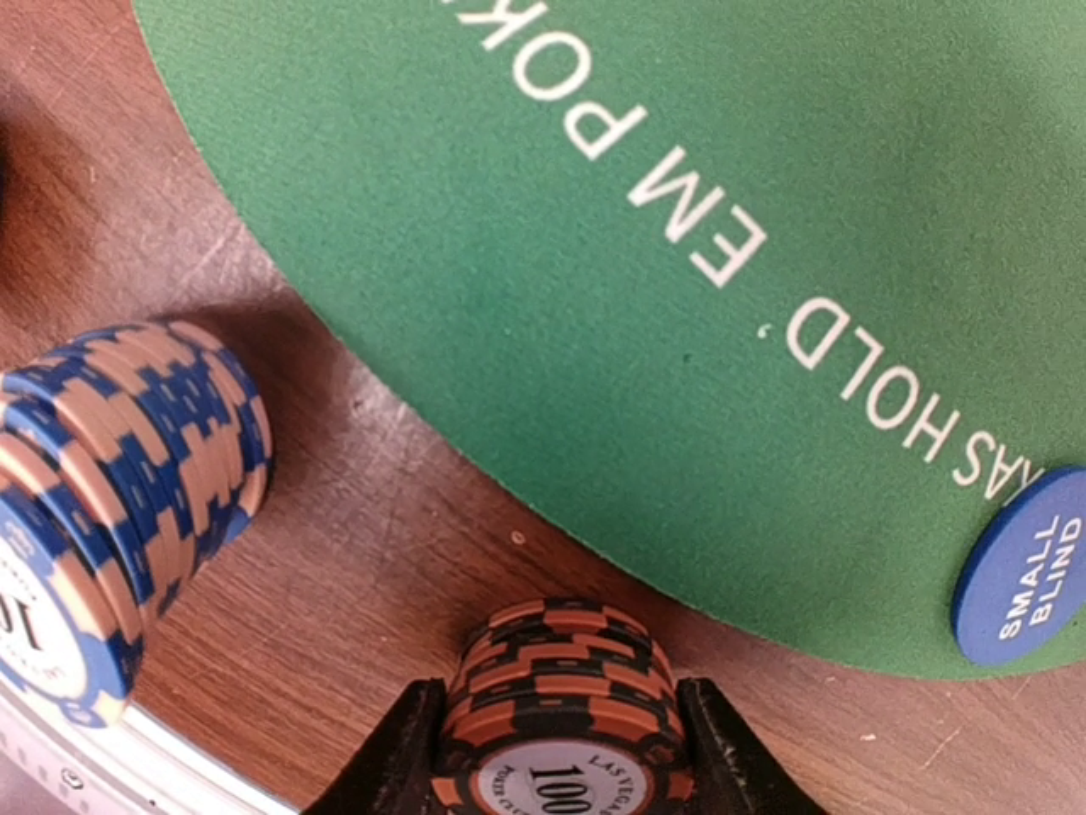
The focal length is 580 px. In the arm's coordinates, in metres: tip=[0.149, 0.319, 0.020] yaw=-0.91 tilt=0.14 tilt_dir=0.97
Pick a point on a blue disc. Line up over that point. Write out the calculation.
Blue disc: at (1020, 593)
Where the gripper would land: (560, 712)
Error right in the picture ~ 0.097 m
Error up in the picture ~ 0.012 m
Picture right, in the arm's axes = (cos(yaw), sin(yaw)) = (cos(-0.91), sin(-0.91)) = (0.614, -0.790)
Picture up, in the arm's axes = (-sin(yaw), cos(yaw)) = (0.790, 0.614)
Move = error right * picture right + error up * picture up = 0.097 * (0.614, -0.790) + 0.012 * (0.790, 0.614) = (0.069, -0.069) m
New position = tip + move = (0.149, 0.319) + (0.069, -0.069) = (0.218, 0.250) m
Distance to move = sqrt(0.069**2 + (-0.069)**2) = 0.098 m
Lined up before moving (within 0.02 m)? 0.098 >= 0.02, so no
